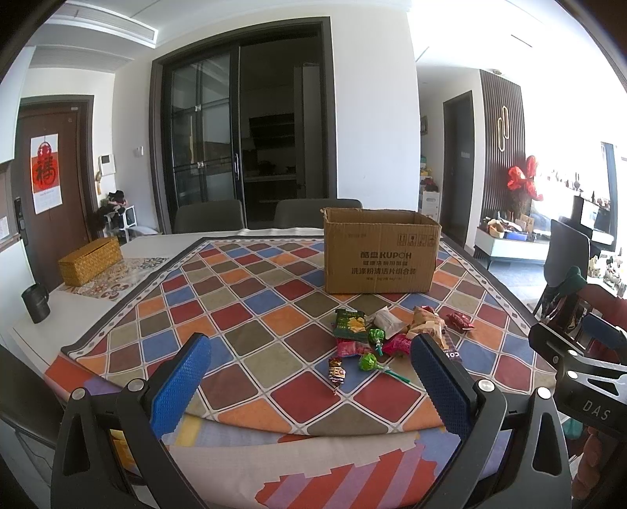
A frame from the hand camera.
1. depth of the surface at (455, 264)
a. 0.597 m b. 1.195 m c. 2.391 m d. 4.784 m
a.
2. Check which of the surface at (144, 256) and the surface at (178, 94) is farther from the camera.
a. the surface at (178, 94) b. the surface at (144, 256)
a.
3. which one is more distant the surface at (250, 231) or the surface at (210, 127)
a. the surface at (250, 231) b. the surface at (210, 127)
b.
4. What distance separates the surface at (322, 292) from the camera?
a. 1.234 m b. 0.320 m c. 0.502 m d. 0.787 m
c.
